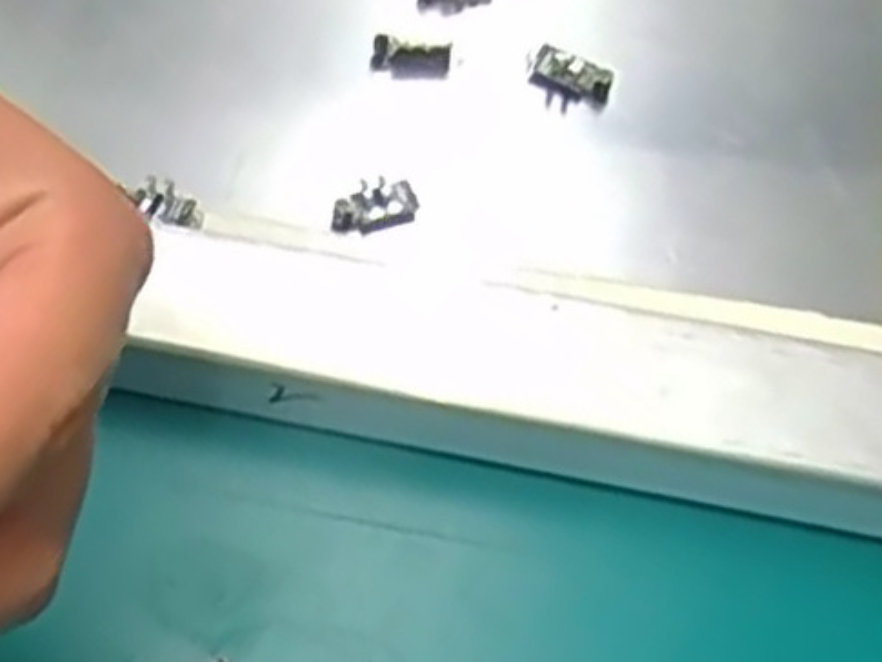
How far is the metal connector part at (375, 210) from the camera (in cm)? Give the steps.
Opposite edges: (330, 222), (418, 196)
True size ~ 2.6 cm
Apparent size = sqrt((418 - 330)**2 + (222 - 196)**2) = 92 px
Focal length ~ 1340 px
Depth = focal length * true size / apparent size = 1340 * 2.6 / 92 = 37.9 cm
